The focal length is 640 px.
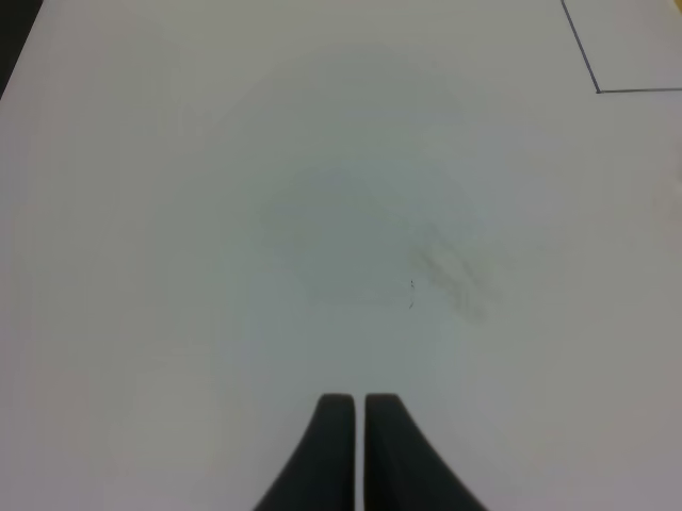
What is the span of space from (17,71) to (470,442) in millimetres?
445

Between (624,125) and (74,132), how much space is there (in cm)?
41.1

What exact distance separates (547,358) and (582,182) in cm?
14.5

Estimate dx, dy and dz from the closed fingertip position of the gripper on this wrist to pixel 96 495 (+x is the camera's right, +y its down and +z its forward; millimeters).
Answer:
(-133, 92, 213)

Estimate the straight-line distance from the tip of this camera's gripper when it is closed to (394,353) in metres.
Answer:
0.264

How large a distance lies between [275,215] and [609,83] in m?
0.289

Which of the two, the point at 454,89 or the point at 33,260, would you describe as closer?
the point at 33,260

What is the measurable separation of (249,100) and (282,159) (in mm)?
67

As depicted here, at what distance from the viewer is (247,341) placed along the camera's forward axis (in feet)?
1.274

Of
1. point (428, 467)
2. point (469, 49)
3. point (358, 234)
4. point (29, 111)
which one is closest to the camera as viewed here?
point (428, 467)

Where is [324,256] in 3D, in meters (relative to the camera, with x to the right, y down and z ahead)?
(-0.015, -0.002, 0.424)

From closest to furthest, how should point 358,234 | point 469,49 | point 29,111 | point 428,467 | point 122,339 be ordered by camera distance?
point 428,467
point 122,339
point 358,234
point 29,111
point 469,49

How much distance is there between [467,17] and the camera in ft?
1.848

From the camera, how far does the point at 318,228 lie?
0.437m

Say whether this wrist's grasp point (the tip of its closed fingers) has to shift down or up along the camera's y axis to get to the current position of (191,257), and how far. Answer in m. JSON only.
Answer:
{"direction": "up", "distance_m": 0.032}

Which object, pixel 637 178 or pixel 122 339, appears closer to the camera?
pixel 122 339

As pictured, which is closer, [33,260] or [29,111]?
[33,260]

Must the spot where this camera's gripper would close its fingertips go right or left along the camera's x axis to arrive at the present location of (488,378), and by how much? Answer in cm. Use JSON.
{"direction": "right", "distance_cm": 7.9}

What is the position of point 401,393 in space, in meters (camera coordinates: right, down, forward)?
(0.031, 0.077, 0.372)

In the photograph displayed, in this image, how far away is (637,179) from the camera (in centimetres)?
46.3

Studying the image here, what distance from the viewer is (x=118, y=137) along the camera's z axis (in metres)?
0.479

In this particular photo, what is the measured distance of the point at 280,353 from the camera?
0.384 m

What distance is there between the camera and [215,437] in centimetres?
35.5

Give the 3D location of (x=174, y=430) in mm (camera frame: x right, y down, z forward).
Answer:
(-95, 94, 357)

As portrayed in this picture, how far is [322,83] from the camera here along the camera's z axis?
1.693 feet

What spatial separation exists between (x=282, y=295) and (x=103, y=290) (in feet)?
0.365

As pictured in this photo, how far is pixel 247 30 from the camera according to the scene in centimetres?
55.2
